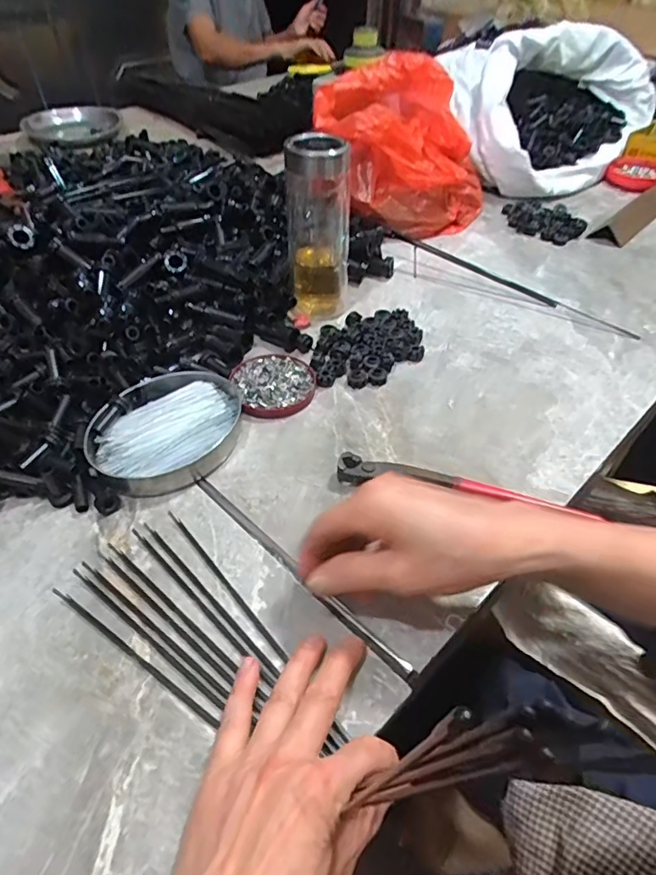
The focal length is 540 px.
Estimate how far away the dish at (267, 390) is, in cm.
52.1
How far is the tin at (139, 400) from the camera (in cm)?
46.9
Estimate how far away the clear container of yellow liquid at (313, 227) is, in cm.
56.2
